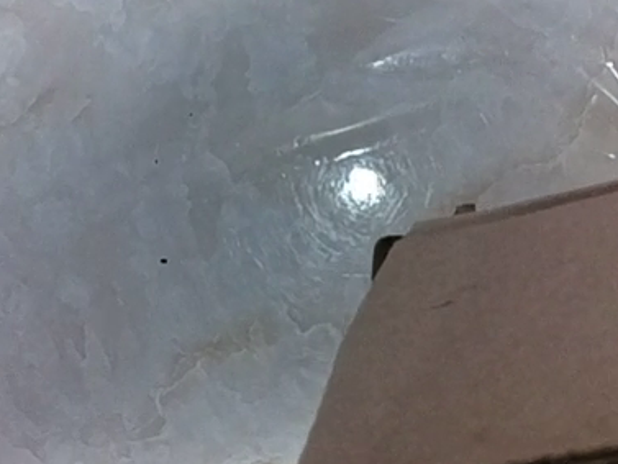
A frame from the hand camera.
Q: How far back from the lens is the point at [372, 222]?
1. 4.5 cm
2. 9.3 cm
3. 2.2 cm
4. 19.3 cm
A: 4
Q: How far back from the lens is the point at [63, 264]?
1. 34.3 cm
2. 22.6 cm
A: 2
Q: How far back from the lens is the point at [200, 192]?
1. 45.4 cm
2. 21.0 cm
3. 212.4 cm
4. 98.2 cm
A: 2
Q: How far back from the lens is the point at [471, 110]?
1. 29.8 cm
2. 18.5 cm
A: 2
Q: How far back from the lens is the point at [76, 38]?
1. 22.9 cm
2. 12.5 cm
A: 1
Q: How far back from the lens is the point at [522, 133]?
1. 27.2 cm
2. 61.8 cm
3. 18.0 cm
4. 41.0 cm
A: 3
